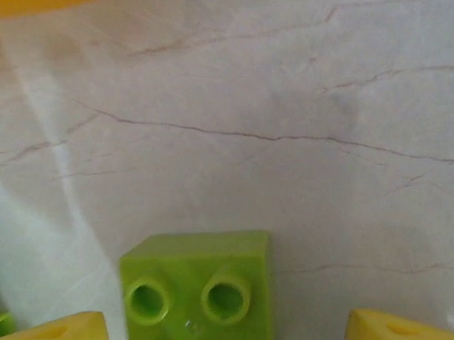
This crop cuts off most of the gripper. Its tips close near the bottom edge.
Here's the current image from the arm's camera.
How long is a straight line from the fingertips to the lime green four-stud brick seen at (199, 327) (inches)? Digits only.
0.5
